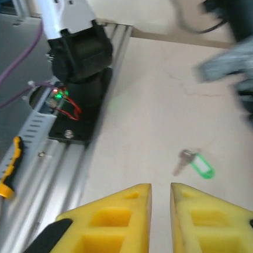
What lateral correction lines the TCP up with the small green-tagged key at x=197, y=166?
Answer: right by 5.9 centimetres
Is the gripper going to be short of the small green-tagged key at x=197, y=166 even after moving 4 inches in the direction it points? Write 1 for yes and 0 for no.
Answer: 1
